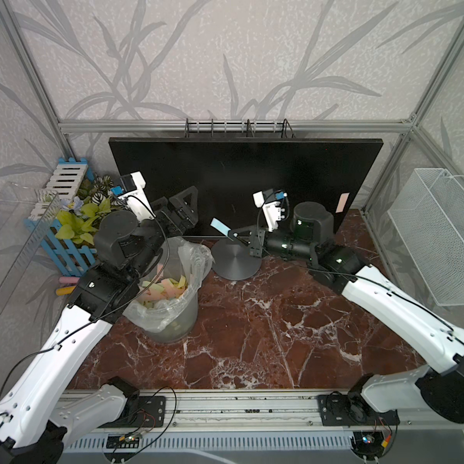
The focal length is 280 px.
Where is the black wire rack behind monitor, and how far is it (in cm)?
(191, 127), 95.8 cm
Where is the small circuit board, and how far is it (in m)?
(123, 441), 0.713 m
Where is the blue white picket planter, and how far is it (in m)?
(65, 181), 0.957 m
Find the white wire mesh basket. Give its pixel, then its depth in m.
(463, 257), 0.645 m
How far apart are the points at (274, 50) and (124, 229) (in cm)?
71.3
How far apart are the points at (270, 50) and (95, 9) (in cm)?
47.6
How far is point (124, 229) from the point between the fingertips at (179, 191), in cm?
20.7
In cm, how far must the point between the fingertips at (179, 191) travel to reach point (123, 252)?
21.4
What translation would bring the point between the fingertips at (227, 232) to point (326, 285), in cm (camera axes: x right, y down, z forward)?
17.8, 9.8, -13.5
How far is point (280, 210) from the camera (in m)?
0.617
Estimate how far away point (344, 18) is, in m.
0.757
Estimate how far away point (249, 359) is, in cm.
84.1
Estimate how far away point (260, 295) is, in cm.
97.5
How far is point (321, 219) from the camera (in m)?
0.511
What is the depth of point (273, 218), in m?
0.617
